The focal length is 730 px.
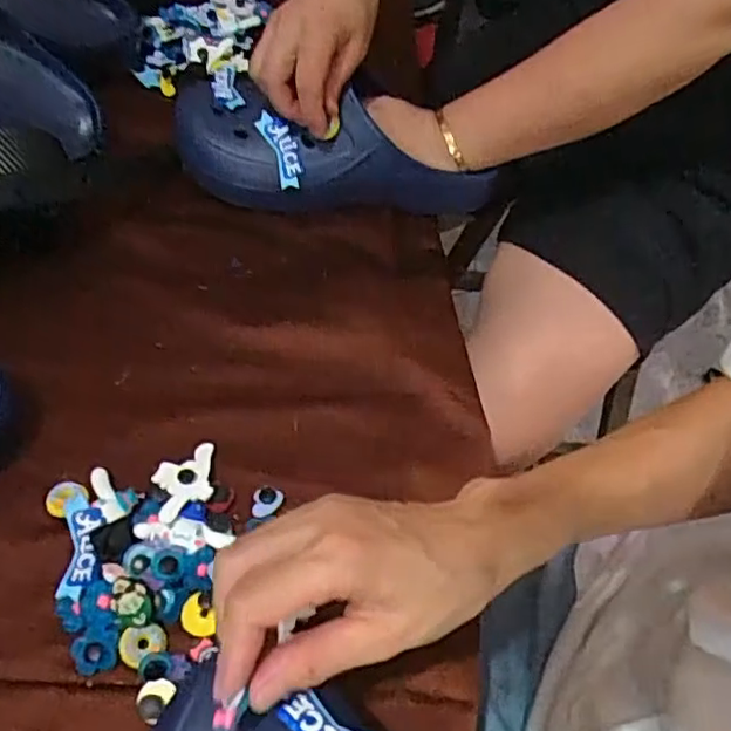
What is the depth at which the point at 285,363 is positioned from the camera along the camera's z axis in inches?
20.50

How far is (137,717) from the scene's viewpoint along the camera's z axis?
0.38m

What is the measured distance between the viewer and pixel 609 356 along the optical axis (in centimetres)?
65.4

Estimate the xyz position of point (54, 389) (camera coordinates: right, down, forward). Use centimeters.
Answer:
(-20.9, 1.6, 49.1)

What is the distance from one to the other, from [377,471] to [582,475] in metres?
0.16

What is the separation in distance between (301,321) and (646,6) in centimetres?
31.4

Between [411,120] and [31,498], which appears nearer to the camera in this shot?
[31,498]

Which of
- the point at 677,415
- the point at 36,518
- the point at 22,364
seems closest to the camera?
the point at 677,415

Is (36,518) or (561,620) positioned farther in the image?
(561,620)

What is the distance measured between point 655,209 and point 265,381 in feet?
1.30

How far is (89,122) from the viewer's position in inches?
24.44

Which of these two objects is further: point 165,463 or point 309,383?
point 309,383

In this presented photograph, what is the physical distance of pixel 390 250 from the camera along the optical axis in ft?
2.03

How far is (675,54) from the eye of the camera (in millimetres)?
512

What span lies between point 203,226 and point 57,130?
148 millimetres

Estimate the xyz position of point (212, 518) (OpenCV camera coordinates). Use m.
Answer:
(-0.092, 0.092, 0.437)

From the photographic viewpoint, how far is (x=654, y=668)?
0.41 metres

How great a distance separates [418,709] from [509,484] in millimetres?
146

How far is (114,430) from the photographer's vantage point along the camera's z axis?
48.6cm

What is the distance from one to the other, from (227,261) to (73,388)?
153mm

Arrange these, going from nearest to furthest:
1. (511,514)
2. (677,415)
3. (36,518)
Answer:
(511,514), (677,415), (36,518)

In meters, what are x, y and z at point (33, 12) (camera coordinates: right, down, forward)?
(-0.311, -0.331, 0.684)

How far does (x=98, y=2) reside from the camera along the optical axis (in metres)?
0.72
